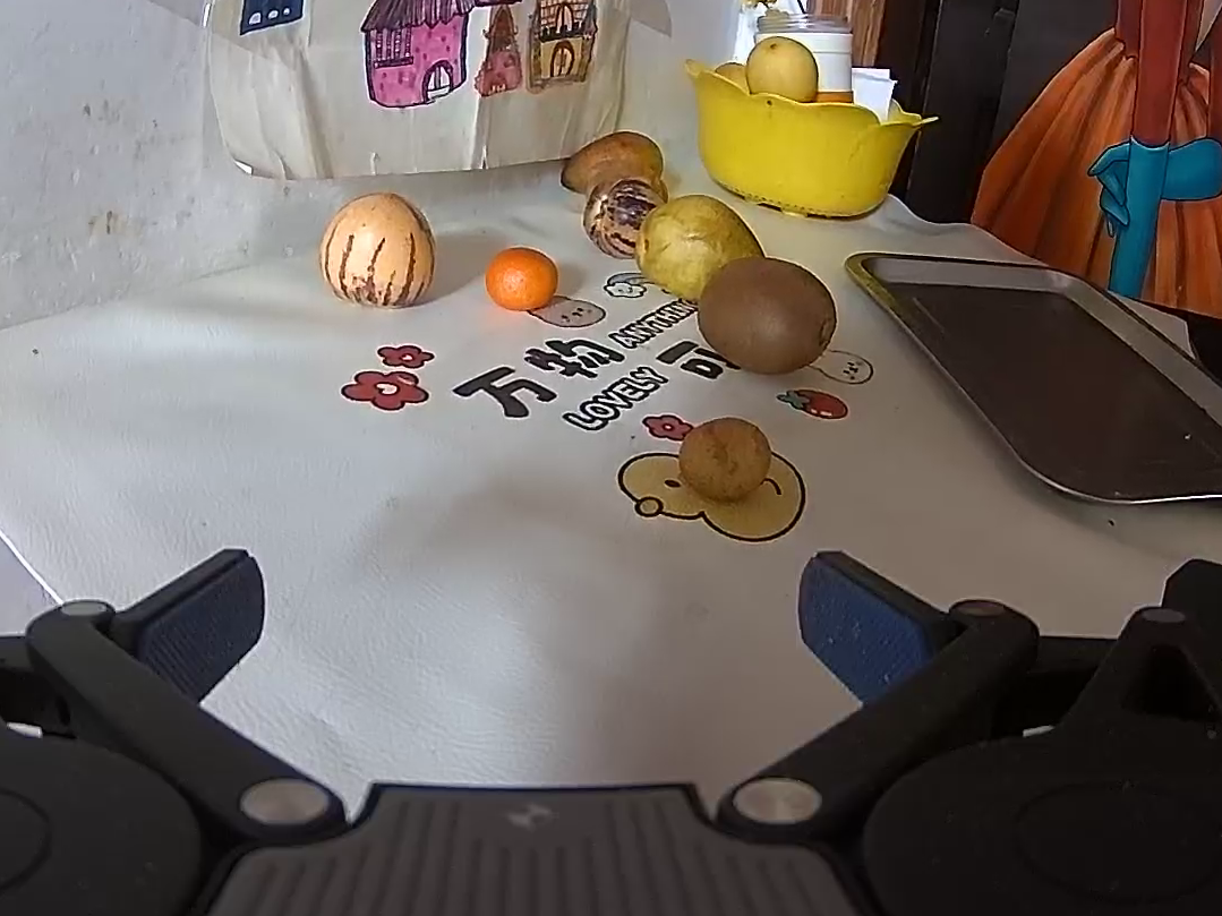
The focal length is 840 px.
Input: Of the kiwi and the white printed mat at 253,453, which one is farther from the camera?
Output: The kiwi
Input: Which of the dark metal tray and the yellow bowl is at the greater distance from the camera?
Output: The yellow bowl
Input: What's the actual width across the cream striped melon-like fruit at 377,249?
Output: 52mm
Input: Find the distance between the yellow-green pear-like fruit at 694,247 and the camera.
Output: 412mm
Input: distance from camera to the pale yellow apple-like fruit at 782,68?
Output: 565mm
